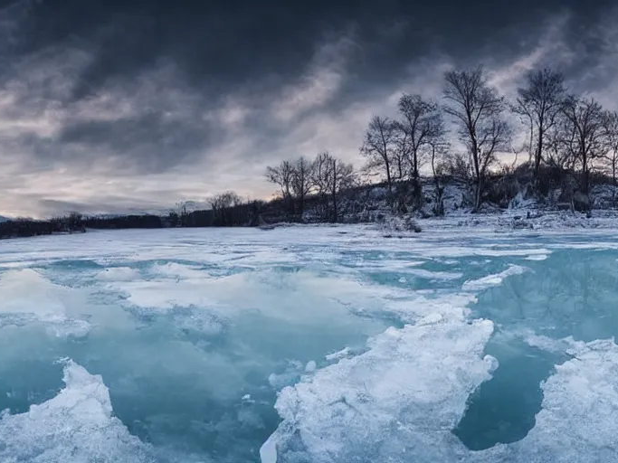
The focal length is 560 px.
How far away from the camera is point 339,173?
50.2m

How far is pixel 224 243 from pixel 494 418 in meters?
15.0

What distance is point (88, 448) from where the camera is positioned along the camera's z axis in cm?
262

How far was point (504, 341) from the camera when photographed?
15.6 ft

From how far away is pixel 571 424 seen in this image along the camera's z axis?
323cm

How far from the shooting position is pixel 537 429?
3.18m

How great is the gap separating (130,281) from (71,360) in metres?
4.20

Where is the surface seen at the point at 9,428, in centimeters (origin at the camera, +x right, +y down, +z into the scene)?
(-159, 105, 274)

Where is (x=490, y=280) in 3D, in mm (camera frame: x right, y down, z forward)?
(2357, 661, 7944)

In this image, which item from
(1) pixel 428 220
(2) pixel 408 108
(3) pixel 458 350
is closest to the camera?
(3) pixel 458 350

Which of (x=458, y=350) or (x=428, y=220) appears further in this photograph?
(x=428, y=220)

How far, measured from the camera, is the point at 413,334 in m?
4.83

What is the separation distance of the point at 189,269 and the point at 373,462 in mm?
7138

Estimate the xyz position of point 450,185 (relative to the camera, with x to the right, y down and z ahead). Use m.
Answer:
(8.85, -2.97, 38.21)

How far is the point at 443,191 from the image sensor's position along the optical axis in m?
36.4

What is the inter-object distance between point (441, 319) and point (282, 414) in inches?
102

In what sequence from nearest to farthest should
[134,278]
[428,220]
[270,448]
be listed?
[270,448] < [134,278] < [428,220]

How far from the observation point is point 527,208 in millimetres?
29157

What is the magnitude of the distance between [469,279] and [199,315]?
4157 millimetres

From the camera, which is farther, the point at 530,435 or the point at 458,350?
the point at 458,350

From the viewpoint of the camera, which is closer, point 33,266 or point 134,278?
point 134,278

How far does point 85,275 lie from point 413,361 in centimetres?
655

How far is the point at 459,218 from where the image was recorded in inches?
1049
